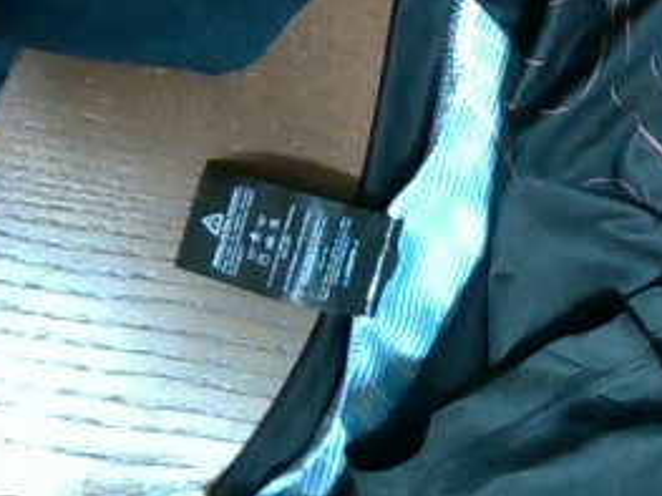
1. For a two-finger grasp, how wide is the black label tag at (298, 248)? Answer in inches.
1.1
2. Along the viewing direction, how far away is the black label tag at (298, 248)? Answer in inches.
8.7
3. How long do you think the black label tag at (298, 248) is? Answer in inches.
2.2
